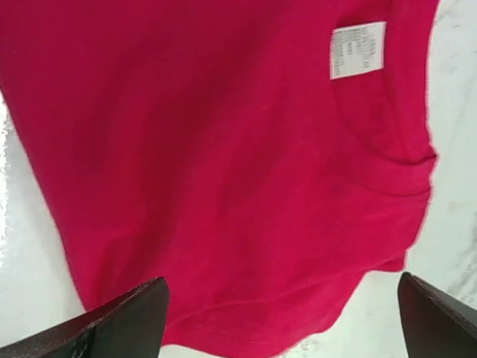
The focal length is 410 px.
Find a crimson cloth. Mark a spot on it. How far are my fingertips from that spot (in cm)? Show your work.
Where the fingertips would meet: at (281, 287), depth ≈ 14.9 cm
Crimson cloth: at (201, 155), depth ≈ 20.5 cm
Forward = object depth - fingertip depth = 20.5 - 14.9 = 5.6 cm
Right of the fingertips ≈ -4.1 cm
Down from the fingertips ≈ -6.0 cm
Straight-line distance = √(forward² + right² + down²) = √(5.6² + (-4.1)² + (-6.0)²) = 9.2 cm
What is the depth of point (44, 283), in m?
0.22
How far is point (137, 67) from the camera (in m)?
0.18
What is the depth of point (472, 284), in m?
0.37
